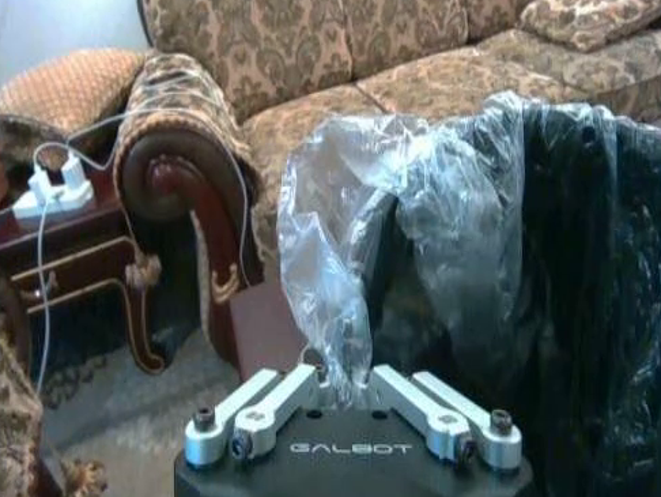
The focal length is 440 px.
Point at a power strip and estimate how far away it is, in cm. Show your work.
Location: (65, 198)
Opposite edges: (13, 208), (85, 176)
Size in pixels = sqrt((85 - 13)^2 + (208 - 176)^2) = 79 px
True size: about 21.3 cm
Distance = focal length * true size / size in pixels = 440 * 21.3 / 79 = 118.6 cm
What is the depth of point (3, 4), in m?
1.703
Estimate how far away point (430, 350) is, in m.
0.202
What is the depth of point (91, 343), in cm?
149.0
